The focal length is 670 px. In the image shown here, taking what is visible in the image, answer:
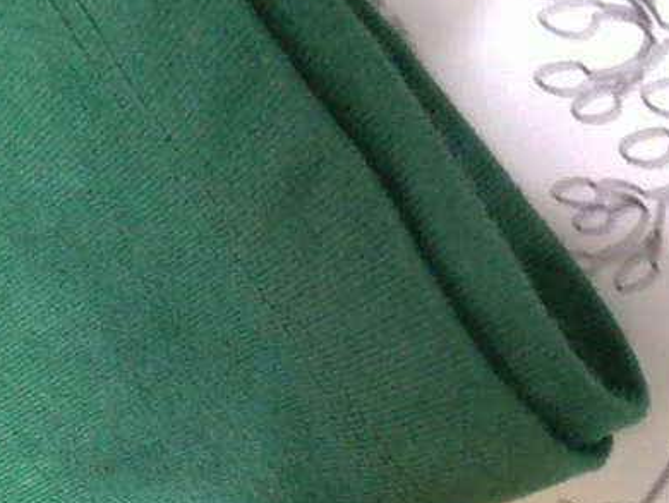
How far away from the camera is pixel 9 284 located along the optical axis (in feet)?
0.304

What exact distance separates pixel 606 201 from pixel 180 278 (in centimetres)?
5.1

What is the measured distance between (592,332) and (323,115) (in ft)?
0.123

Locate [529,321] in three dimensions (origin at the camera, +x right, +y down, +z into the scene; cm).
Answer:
(2.1, 0.8, 7.2)

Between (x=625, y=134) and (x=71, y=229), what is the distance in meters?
0.067

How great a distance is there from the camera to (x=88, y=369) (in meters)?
0.093

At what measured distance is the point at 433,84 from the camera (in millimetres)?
70

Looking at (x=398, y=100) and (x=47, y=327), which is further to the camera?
(x=47, y=327)

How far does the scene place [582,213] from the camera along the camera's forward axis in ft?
0.230

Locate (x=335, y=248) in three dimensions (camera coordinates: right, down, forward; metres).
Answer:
(0.000, 0.000, 0.077)

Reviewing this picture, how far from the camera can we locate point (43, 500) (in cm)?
10.2

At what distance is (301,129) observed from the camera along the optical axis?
75 mm

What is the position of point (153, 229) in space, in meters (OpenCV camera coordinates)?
(-0.022, -0.003, 0.084)

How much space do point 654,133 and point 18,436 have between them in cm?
9.5

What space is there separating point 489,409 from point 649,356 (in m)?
0.019

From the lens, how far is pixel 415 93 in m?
0.071

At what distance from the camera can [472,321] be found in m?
0.074

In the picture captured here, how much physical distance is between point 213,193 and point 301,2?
23mm

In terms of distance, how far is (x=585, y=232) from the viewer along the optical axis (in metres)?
0.070
